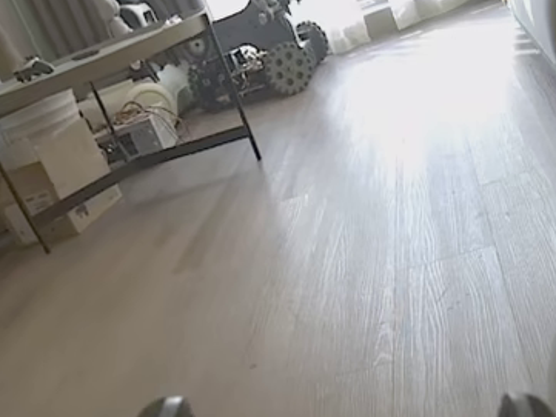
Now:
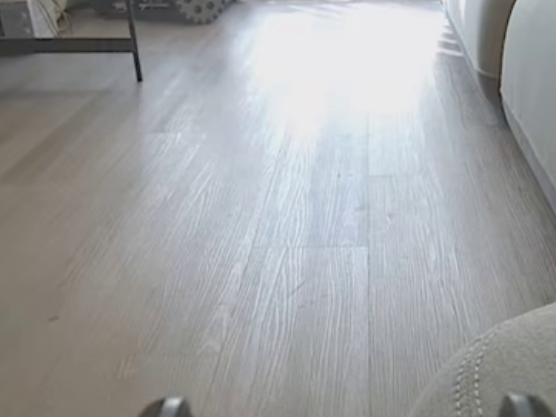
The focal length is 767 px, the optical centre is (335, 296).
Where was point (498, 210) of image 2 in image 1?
out of view
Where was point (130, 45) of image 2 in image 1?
[244, 131]
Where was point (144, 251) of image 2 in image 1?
[308, 297]
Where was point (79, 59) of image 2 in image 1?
[204, 155]
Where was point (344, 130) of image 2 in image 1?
[450, 151]
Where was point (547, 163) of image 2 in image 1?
out of view
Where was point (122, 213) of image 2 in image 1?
[281, 271]
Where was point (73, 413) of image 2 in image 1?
out of view
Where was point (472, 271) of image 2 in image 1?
out of view
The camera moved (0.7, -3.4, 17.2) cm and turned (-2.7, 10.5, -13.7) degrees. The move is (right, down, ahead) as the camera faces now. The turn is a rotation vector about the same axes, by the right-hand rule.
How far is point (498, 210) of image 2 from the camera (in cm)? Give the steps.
Same point in image 1: out of view, so can't triangulate
Estimated depth ≈ 128.7 cm
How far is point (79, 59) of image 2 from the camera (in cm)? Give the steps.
Same point in image 1: (204, 155)
Lens distortion: small
Corrected for the turn = (204, 155) rotated by (2.7, -10.5, 13.7) degrees = (97, 64)
Parallax in x = 97 - 79 = 18 px
Pixels from centre = 97 - 335 = -238 px
Depth = (focal length · move right - pixels from centre · move ahead) / parallax = (767 · 0.7 - (-238) · 17.2) / 18 = (536.9 - (-4093.6)) / 18 = 4630.5 / 18 = 257.2 cm
